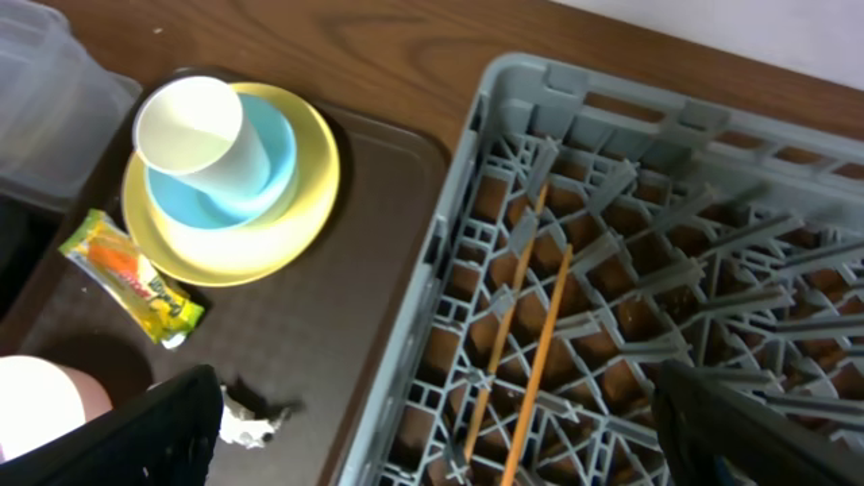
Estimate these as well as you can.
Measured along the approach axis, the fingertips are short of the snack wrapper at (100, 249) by 0.260 m.
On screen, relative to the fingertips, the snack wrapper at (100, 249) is higher.
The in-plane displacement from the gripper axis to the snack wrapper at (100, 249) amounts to 0.281 m left and 0.088 m down.
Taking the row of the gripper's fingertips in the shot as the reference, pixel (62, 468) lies below it.
